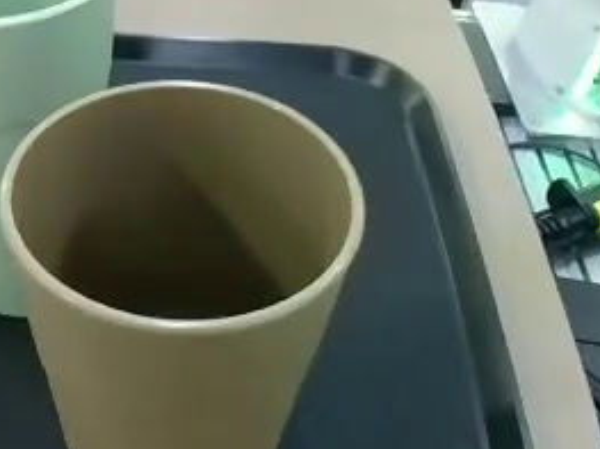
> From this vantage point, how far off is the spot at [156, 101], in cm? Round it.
~22cm
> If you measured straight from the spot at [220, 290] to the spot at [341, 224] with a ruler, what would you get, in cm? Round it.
~8cm
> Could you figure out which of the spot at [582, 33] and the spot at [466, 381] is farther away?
the spot at [582, 33]
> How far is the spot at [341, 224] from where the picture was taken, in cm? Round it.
~21cm
